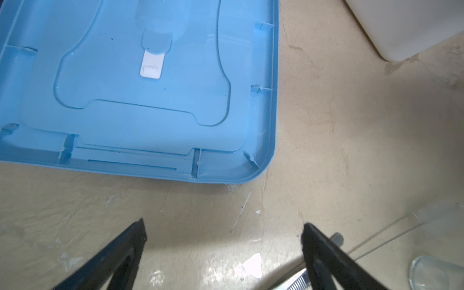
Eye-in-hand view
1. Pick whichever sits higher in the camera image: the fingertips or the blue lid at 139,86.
the blue lid at 139,86
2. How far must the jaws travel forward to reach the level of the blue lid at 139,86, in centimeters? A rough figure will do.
around 10 cm
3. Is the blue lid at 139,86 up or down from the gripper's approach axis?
up
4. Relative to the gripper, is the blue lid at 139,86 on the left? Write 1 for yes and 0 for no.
1
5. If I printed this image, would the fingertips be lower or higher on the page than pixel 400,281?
higher
